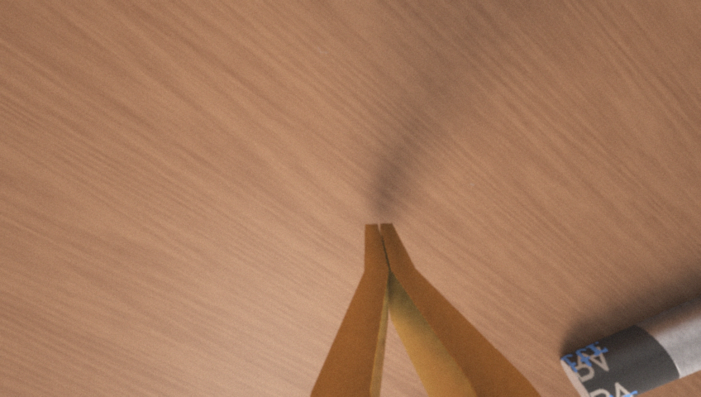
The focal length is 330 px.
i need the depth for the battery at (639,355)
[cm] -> 12.6 cm
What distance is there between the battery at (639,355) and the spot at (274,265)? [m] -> 0.141 m
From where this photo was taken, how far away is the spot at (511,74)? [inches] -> 4.1 in
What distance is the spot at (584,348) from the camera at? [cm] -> 13.8 cm
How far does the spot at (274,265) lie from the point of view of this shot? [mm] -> 122 mm
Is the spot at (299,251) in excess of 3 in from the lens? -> Yes
